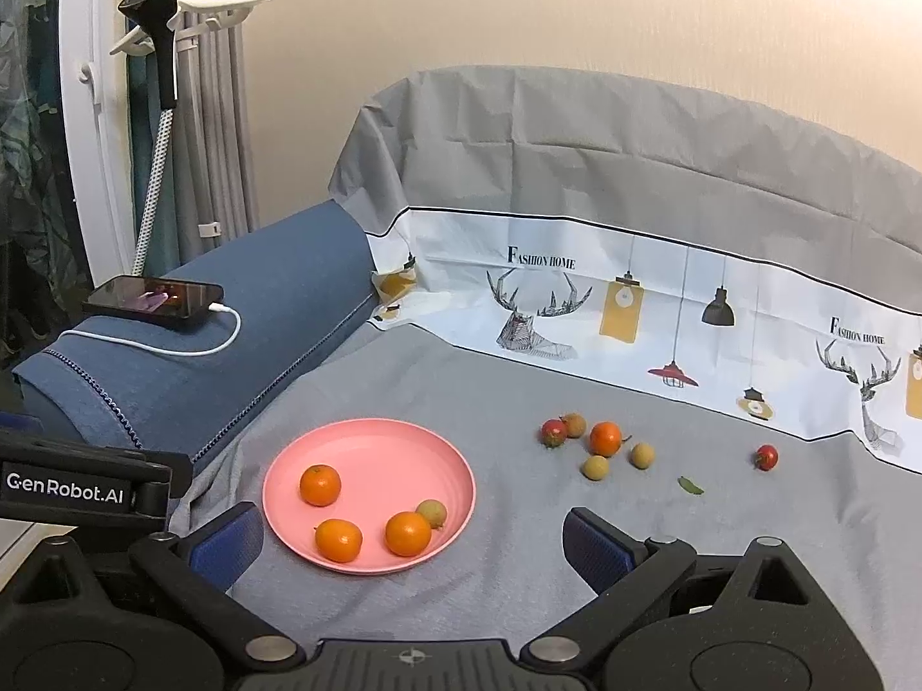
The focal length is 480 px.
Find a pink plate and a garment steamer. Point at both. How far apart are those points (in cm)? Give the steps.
Pink plate: pixel (374, 461), depth ≈ 50.3 cm
Garment steamer: pixel (161, 62), depth ≈ 64.8 cm
Gap across the image ≈ 81.6 cm
Depth gap = 64.8 − 50.3 = 14.5 cm
Straight-line distance = √(gap across the image² + depth gap²) = √(81.6² + 14.5²) = 82.9 cm
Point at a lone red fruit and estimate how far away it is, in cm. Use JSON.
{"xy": [766, 456], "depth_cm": 47.6}
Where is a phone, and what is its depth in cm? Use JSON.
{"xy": [155, 300], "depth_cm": 45.1}
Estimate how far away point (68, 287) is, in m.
1.67
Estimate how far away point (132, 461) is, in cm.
12.0
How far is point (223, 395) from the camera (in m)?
0.48
